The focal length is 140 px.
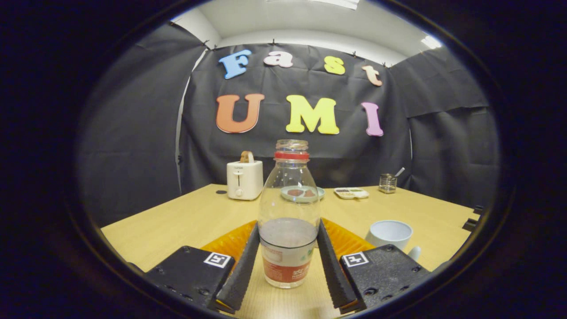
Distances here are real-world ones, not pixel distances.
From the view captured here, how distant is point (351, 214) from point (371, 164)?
0.64 m

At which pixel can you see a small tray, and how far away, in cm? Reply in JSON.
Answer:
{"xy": [351, 193], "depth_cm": 64.5}

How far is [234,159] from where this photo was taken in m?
0.82

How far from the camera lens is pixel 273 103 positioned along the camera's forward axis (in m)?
0.84

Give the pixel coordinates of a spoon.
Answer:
(400, 172)

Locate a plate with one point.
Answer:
[321,193]

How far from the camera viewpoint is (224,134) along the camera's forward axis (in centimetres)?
80.7

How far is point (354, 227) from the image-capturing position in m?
0.33

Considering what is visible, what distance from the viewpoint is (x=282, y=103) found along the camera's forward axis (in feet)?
2.78

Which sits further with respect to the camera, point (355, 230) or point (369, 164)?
point (369, 164)

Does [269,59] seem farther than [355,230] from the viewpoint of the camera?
Yes

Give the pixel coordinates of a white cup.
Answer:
(389, 234)

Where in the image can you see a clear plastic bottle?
(289, 208)

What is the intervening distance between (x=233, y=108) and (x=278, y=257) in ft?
3.04

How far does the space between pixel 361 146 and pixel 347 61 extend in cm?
94.0

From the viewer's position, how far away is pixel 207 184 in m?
0.82

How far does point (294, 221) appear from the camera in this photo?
0.335 feet

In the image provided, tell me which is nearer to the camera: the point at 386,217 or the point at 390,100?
the point at 386,217

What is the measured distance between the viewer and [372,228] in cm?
16.4

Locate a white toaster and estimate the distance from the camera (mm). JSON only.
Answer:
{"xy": [244, 180], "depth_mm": 551}

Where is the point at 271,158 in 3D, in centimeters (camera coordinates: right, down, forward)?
(-9.6, -2.1, 83.7)

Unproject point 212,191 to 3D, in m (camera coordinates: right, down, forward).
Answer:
(-0.386, 0.179, 0.650)

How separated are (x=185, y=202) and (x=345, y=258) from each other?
575mm
